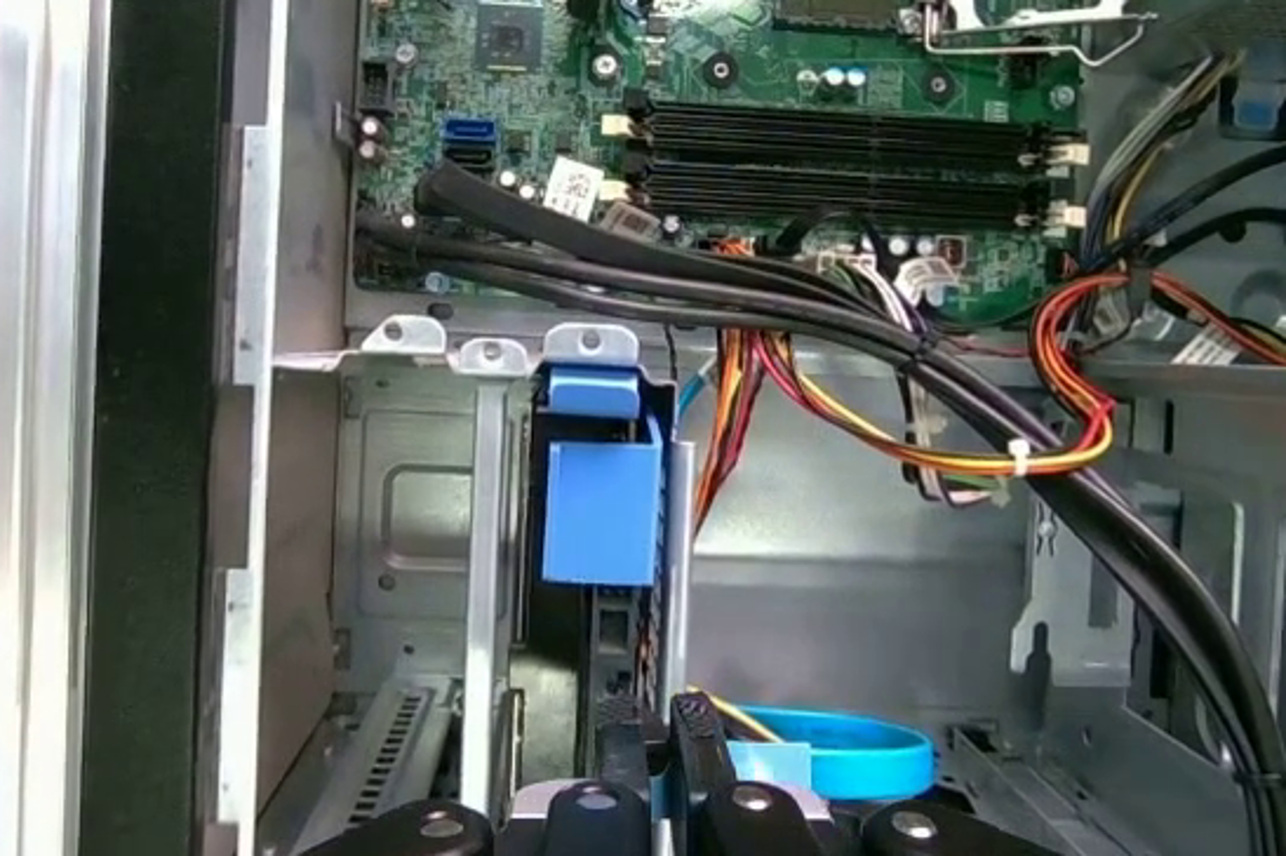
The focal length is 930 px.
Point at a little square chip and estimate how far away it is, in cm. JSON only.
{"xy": [506, 43], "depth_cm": 30.8}
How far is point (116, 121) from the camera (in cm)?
15.0
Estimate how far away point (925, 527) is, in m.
0.335
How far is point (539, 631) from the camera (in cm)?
17.5
